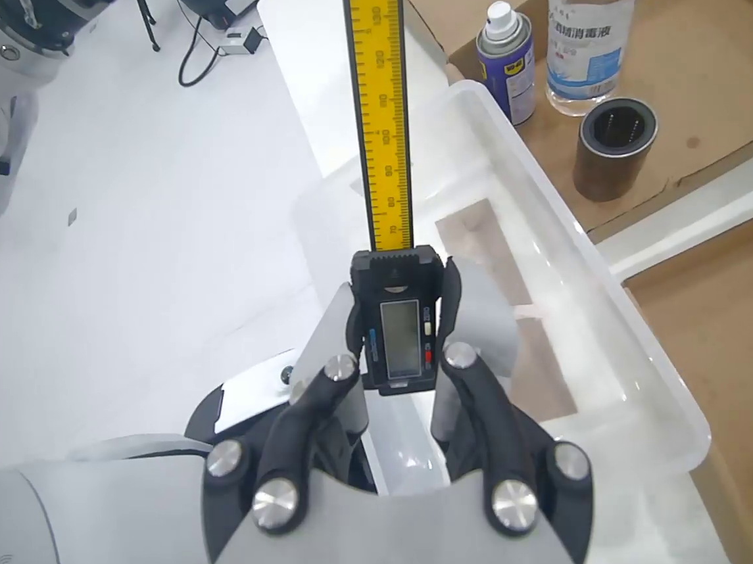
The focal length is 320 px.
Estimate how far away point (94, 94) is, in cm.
261.3
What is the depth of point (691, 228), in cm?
24.7
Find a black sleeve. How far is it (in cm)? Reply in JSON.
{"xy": [613, 150], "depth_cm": 21.6}
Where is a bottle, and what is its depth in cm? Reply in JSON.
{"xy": [592, 35], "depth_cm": 21.2}
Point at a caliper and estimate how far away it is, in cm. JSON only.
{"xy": [383, 88], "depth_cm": 9.2}
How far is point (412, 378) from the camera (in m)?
0.131
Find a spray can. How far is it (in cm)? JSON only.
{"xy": [505, 70], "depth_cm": 25.1}
